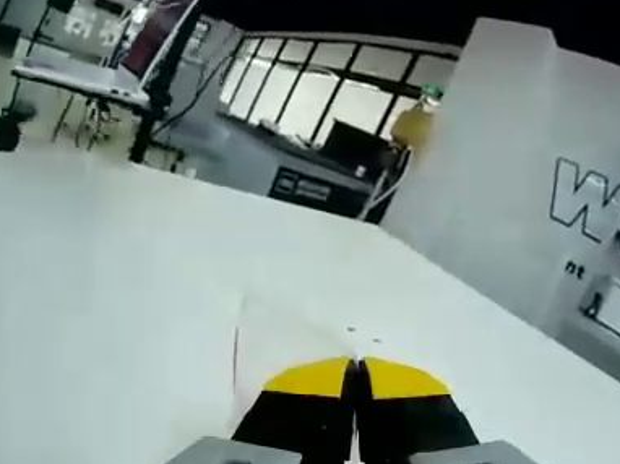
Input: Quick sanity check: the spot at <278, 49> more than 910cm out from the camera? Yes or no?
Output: no
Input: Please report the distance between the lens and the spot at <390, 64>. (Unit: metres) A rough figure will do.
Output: 3.86m
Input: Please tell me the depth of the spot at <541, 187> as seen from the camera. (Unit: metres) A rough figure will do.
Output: 2.11m
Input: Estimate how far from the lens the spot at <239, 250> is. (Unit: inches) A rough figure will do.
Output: 19in
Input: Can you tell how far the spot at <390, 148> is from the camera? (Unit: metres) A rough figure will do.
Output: 2.60m
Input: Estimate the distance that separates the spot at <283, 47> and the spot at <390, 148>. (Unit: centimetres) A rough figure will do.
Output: 377cm
